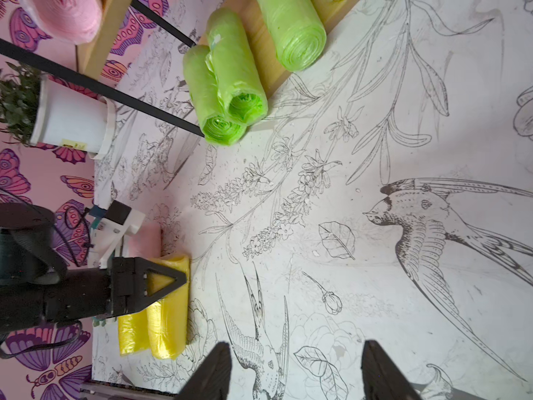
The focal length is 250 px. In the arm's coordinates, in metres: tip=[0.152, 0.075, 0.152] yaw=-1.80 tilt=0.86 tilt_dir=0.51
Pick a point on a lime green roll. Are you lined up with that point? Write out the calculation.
Lime green roll: pixel (229, 58)
Going straight down, the gripper lands at: (403, 299)
Error right in the picture: about -0.164 m
Error up in the picture: about 0.245 m
Picture right, in the arm's axes = (cos(yaw), sin(yaw)) = (cos(-1.80), sin(-1.80)) = (-0.227, -0.974)
Picture up, in the arm's axes = (-sin(yaw), cos(yaw)) = (0.974, -0.227)
Move = error right * picture right + error up * picture up = -0.164 * (-0.227, -0.974) + 0.245 * (0.974, -0.227) = (0.276, 0.104) m
New position = tip + move = (0.152, 0.075) + (0.276, 0.104) = (0.428, 0.179) m
Distance to move = sqrt(0.276^2 + 0.104^2) = 0.295 m
Lined up (within 0.02 m)? 0.295 >= 0.02, so no
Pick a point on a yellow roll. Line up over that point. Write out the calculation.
Yellow roll: pixel (166, 312)
Going straight down, the gripper lands at: (403, 299)
Error right in the picture: about -0.326 m
Error up in the picture: about -0.049 m
Picture right, in the arm's axes = (cos(yaw), sin(yaw)) = (cos(-1.80), sin(-1.80)) = (-0.227, -0.974)
Picture up, in the arm's axes = (-sin(yaw), cos(yaw)) = (0.974, -0.227)
Move = error right * picture right + error up * picture up = -0.326 * (-0.227, -0.974) + (-0.049) * (0.974, -0.227) = (0.026, 0.329) m
New position = tip + move = (0.152, 0.075) + (0.026, 0.329) = (0.178, 0.404) m
Distance to move = sqrt(0.026^2 + 0.329^2) = 0.330 m
Already lined up (within 0.02 m)? 0.330 >= 0.02, so no
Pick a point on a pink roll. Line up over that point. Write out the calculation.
Pink roll: pixel (71, 19)
Going straight down, the gripper lands at: (403, 299)
Error right in the picture: about -0.188 m
Error up in the picture: about 0.207 m
Picture right, in the arm's axes = (cos(yaw), sin(yaw)) = (cos(-1.80), sin(-1.80)) = (-0.227, -0.974)
Picture up, in the arm's axes = (-sin(yaw), cos(yaw)) = (0.974, -0.227)
Move = error right * picture right + error up * picture up = -0.188 * (-0.227, -0.974) + 0.207 * (0.974, -0.227) = (0.244, 0.136) m
New position = tip + move = (0.152, 0.075) + (0.244, 0.136) = (0.396, 0.211) m
Distance to move = sqrt(0.244^2 + 0.136^2) = 0.279 m
Already lined up (within 0.02 m)? 0.279 >= 0.02, so no
